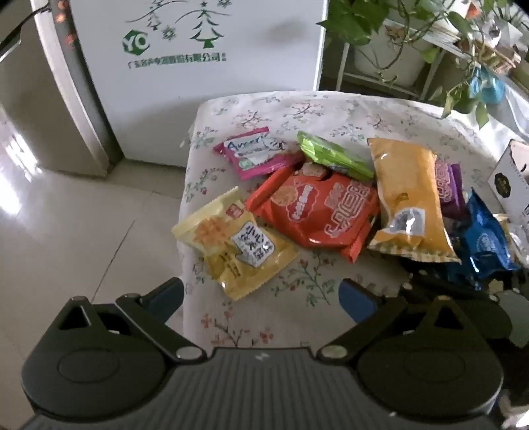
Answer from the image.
Operator: How much distance separates the camera from the pink packet seen at (x=258, y=155)? Reply in plain English.
Robot: Its depth is about 22.9 centimeters.
Operator: What's the distance to the white fridge from the camera position? Reply in plain English.
Robot: Close to 36.0 centimeters.
Operator: Calculate the distance from the red packet seen at (x=314, y=211) to the big orange bag seen at (x=406, y=198). Reply in plain English.
Robot: Close to 7.4 centimeters.
Operator: Which has the larger distance to the camera, the floral cloth or the green packet seen at (x=334, y=155)? Reply in plain English.
Robot: The floral cloth, by depth.
Operator: What's the straight distance from the white fridge seen at (x=198, y=66) over to the pale yellow packet seen at (x=234, y=244)? Reply in plain English.
Robot: They're about 35.2 centimeters apart.
Operator: how wide is the red packet seen at (x=314, y=211), more than 4 centimeters? True or false?
Robot: True
